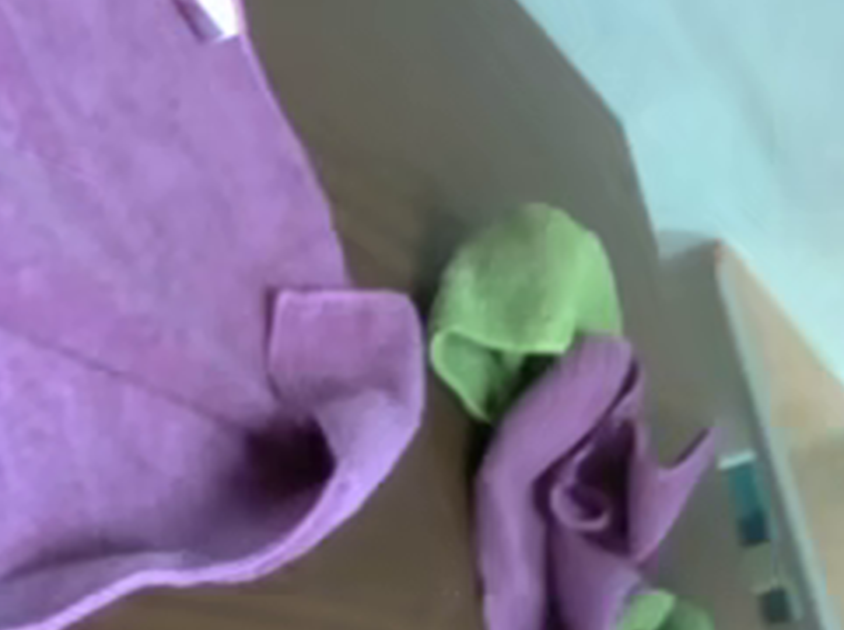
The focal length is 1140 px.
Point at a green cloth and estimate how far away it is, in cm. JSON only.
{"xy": [527, 295], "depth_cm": 54.2}
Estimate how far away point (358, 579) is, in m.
0.42
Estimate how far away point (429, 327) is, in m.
0.54
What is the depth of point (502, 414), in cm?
56.7
